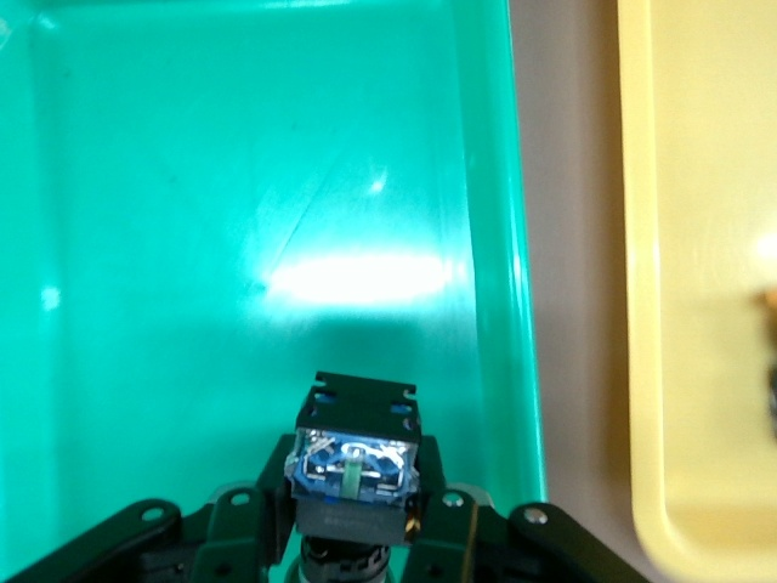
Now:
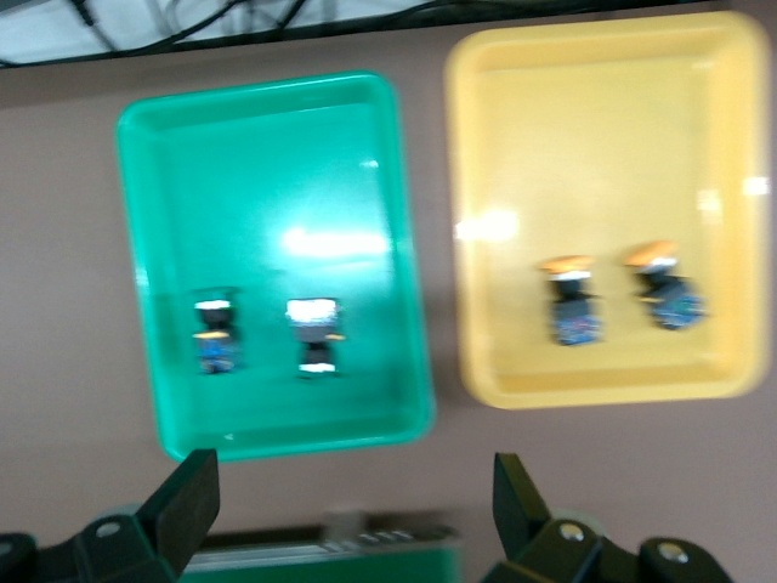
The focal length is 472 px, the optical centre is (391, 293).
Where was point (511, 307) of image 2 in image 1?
[701, 375]
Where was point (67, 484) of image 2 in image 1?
out of view
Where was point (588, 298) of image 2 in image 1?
out of view
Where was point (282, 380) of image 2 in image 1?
hidden
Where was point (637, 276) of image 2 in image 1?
out of view
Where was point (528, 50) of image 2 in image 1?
out of view
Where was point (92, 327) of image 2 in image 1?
out of view
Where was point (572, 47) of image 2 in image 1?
out of view
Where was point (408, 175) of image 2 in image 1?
[517, 121]
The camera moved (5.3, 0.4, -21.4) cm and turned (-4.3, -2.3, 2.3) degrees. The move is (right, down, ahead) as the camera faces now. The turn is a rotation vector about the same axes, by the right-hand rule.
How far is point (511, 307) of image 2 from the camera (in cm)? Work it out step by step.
Match in image 1: (701, 375)
Lens distortion: small
With the camera's turn undone = (701, 375) rotated by (4.3, 2.3, -2.3) degrees = (728, 328)
Parallax in x = 728 − 511 = 217 px
Pixels from centre = 728 − 391 = 337 px
Depth = (focal length × move right − pixels from centre × move ahead) ÷ parallax = (472 × 5.3 − 337 × (-21.4)) ÷ 217 = (2501.6 − (-7211.8)) ÷ 217 = 9713.4 ÷ 217 = 44.8 cm
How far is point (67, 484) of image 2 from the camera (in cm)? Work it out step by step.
Match in image 1: out of view, so can't triangulate
Depth by eye ≈ 46.1 cm
